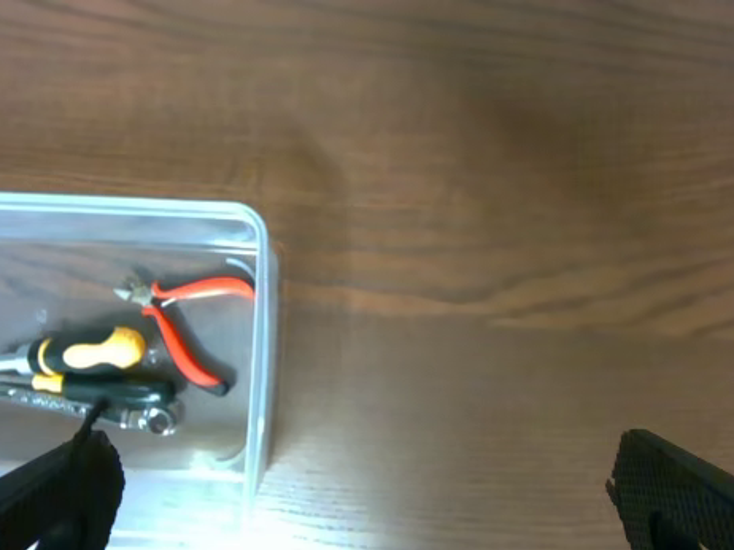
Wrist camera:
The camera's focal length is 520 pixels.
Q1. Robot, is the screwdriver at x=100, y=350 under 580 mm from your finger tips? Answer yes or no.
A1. yes

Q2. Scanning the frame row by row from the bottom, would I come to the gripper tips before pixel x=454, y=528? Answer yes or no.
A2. no

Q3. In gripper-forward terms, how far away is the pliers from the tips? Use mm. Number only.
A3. 259

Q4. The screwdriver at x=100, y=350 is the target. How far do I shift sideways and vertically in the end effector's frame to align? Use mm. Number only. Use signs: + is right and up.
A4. [-176, -111]

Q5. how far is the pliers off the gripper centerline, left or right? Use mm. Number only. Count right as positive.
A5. -159

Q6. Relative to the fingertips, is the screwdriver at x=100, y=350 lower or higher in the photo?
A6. higher

